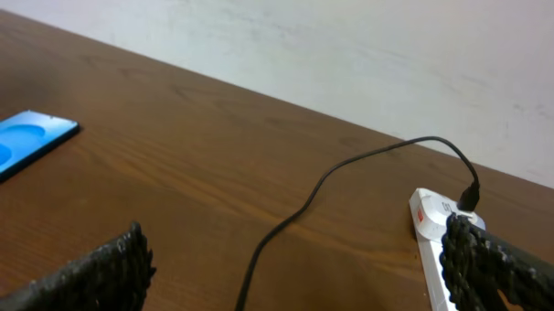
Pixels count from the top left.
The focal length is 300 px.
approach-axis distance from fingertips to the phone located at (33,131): 25.2 cm
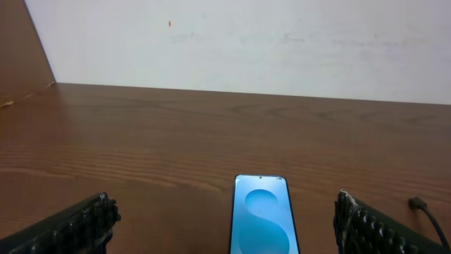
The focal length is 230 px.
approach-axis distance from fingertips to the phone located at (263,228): 11.4 cm
